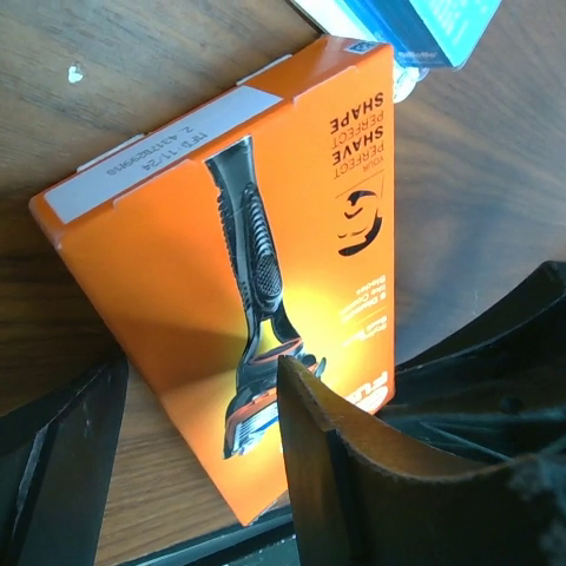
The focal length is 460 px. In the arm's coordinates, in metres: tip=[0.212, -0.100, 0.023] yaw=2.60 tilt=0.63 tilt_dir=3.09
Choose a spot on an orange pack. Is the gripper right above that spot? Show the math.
Orange pack: pixel (225, 238)
Spot straight below the gripper: (199, 362)
Gap right in the picture ≈ 0.004 m
Gap up in the picture ≈ 0.046 m
Picture right, in the arm's axes = (cos(yaw), sin(yaw)) = (cos(2.60), sin(2.60)) = (-0.857, 0.516)
Picture up, in the arm's axes = (-sin(yaw), cos(yaw)) = (-0.516, -0.857)
Move = gap right × picture right + gap up × picture up = 0.004 × (-0.857, 0.516) + 0.046 × (-0.516, -0.857) = (-0.027, -0.037) m
New position = tip + move = (0.212, -0.100) + (-0.027, -0.037) = (0.185, -0.137) m
Distance to move = √((-0.027)² + (-0.037)²) = 0.046 m
Lined up (within 0.02 m)? 0.046 ≥ 0.02, so no
